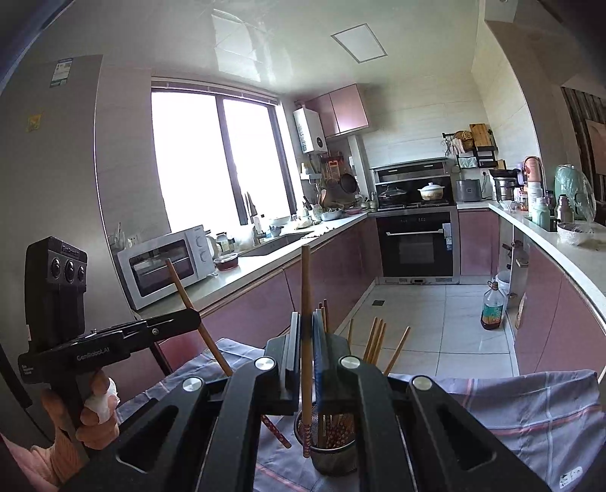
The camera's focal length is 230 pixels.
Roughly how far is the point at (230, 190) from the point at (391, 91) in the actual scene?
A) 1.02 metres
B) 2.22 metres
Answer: B) 2.22 metres
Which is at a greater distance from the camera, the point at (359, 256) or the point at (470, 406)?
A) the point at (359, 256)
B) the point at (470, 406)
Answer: A) the point at (359, 256)
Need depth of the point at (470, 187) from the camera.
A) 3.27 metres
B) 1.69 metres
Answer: B) 1.69 metres
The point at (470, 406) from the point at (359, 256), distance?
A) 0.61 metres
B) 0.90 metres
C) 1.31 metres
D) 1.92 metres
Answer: D) 1.92 metres
